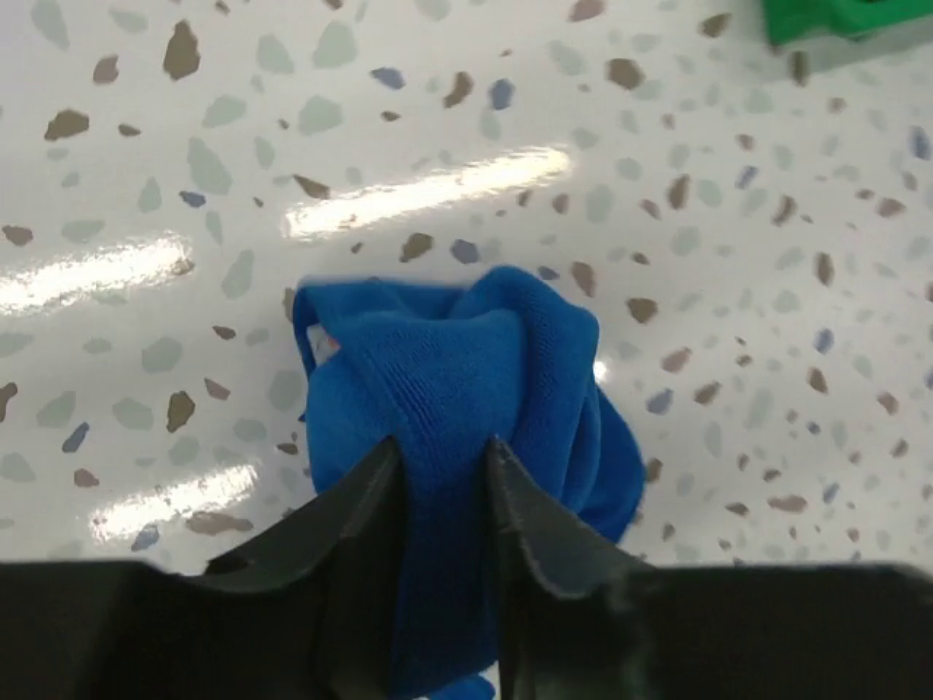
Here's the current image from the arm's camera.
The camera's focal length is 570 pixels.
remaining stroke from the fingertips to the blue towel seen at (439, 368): 0.6 inches
